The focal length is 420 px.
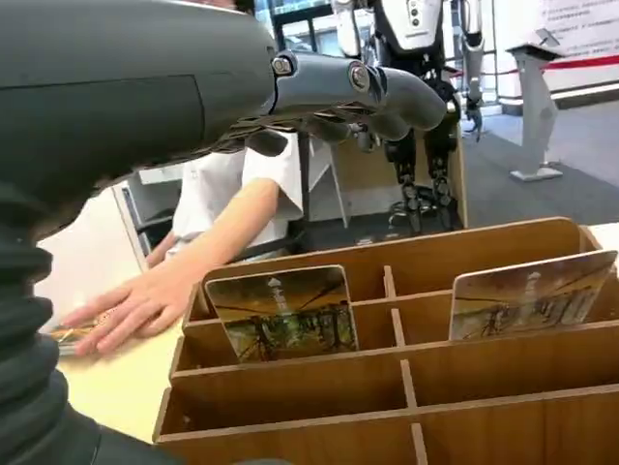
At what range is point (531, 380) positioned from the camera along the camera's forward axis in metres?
0.168

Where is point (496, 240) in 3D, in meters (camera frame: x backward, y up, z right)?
(-0.201, -0.004, 0.093)

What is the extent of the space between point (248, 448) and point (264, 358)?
1.57 inches

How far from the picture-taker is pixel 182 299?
48.3cm

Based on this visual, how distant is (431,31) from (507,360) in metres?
1.852

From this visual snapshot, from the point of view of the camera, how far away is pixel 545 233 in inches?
7.79

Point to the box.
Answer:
(518, 388)

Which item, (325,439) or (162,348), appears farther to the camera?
(162,348)

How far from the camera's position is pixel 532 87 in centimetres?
276.7

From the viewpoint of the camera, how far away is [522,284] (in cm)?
13.8

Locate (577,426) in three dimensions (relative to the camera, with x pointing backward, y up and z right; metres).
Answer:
(-0.146, -0.072, 0.100)

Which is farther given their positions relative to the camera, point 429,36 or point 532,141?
point 532,141

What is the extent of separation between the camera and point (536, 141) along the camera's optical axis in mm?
2879

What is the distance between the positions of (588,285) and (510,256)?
0.062 m

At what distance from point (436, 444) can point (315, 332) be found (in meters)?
0.063

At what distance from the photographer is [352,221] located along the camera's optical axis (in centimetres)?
285.3

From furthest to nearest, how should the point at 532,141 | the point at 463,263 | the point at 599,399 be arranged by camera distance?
the point at 532,141 → the point at 463,263 → the point at 599,399

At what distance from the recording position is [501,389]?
170mm
